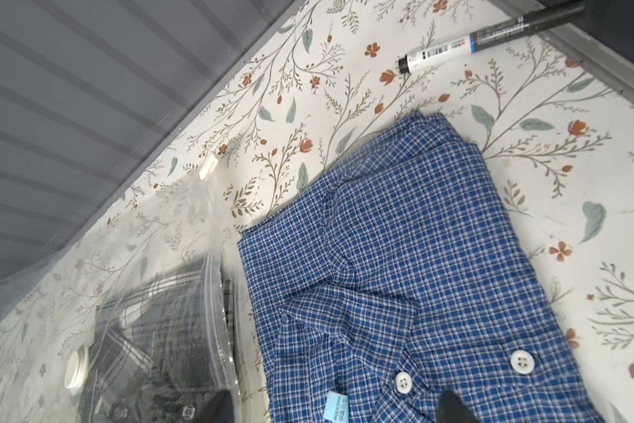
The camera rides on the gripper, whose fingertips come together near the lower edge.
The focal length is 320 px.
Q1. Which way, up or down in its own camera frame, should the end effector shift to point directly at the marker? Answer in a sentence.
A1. Nudge it up.

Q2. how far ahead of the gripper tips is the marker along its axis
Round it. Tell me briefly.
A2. 26cm or so.

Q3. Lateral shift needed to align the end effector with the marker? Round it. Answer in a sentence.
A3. It's 13cm to the right.

